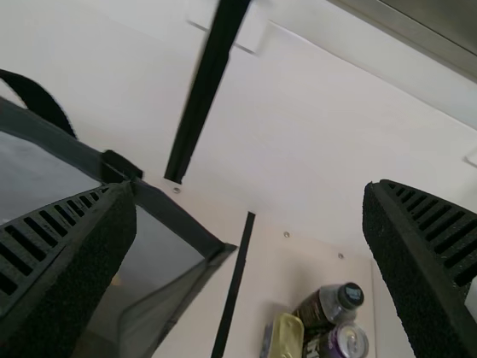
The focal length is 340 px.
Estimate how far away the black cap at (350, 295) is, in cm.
55.8
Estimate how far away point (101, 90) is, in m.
0.569
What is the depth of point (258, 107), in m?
0.546
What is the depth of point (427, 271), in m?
0.073
